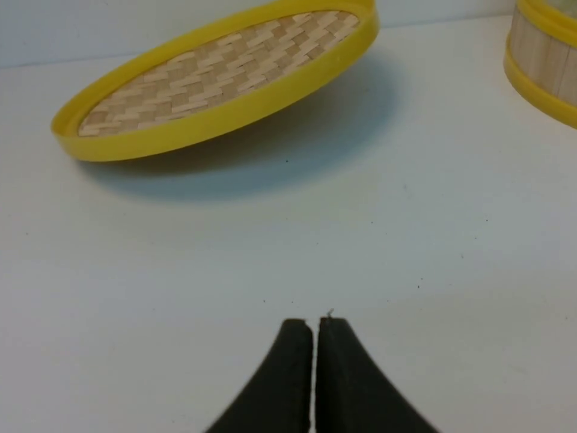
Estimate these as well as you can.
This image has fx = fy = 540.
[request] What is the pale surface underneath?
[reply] The woven items and the gripper
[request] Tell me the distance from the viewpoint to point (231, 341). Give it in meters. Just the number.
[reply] 0.284
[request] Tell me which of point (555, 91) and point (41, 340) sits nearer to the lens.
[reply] point (41, 340)
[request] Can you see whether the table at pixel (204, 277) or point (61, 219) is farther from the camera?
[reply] point (61, 219)
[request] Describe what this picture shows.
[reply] A dark two-fingered gripper points over a pale, mostly bare surface, with a tilted woven tray-like item at the upper left and part of another woven item at the upper right.
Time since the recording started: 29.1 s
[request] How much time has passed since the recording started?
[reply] 29.1 seconds have passed since the recording started.
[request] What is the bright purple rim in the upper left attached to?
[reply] The rim is yellow, not purple, and it goes around a woven, tan-coloured panel.
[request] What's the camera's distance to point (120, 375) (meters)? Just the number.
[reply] 0.275
